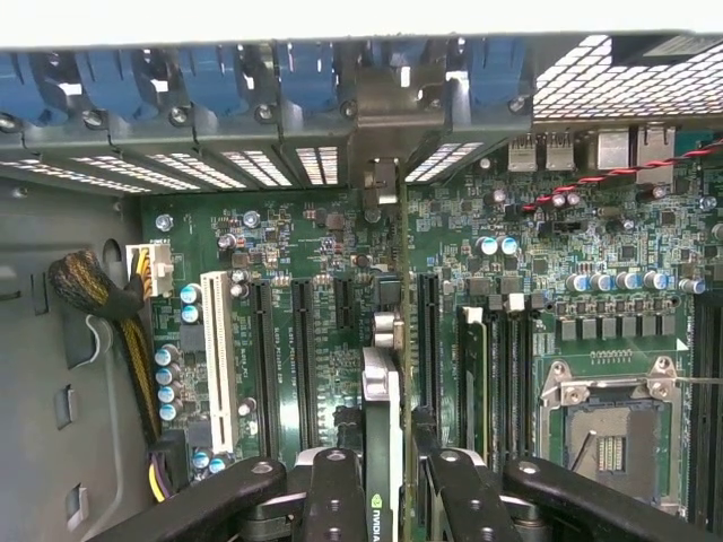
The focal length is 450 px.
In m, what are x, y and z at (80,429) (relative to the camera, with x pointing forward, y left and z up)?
(0.169, 0.107, -0.059)

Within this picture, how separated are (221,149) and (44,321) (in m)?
0.093

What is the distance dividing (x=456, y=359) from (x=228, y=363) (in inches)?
4.42

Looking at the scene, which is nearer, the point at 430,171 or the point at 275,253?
the point at 430,171

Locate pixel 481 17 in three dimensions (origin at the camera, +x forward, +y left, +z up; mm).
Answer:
(66, -18, 39)

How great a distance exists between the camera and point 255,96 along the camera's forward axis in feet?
0.342

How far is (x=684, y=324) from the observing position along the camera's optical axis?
22.9 centimetres

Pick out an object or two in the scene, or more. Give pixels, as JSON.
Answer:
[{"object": "gpu", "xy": [383, 395]}]

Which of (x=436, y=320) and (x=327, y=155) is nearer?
(x=327, y=155)

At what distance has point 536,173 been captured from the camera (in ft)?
0.717

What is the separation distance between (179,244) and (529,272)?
0.174 meters

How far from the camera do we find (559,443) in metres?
0.230

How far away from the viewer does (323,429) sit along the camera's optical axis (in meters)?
0.225

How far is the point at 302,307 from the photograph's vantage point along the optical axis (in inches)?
8.52

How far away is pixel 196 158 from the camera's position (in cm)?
12.8

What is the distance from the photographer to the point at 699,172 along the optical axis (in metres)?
0.224

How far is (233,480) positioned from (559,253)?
190mm

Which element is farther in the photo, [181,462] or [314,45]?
[181,462]
